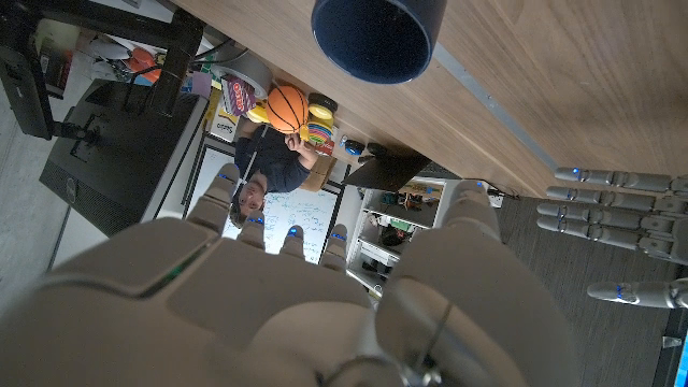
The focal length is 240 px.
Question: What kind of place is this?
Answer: It looks like an indoor workshop, lab or office with a desk, a whiteboard and shelves.

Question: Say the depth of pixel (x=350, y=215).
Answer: about 254.8 cm

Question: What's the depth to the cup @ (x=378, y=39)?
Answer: about 20.4 cm

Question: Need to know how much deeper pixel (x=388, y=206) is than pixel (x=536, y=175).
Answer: about 185.1 cm

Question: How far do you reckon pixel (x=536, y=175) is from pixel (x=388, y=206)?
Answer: about 185.5 cm

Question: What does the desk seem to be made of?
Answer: The desk seems to be made of wood or a wood-look laminate.

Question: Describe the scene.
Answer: The view appears upside down, with robot hands in front of a desk that holds a dark blue mug, a ball and other colorful items. A person in a dark top is on the far side of the desk, near a whiteboard with writing on it. A monitor and storage shelves are also visible.

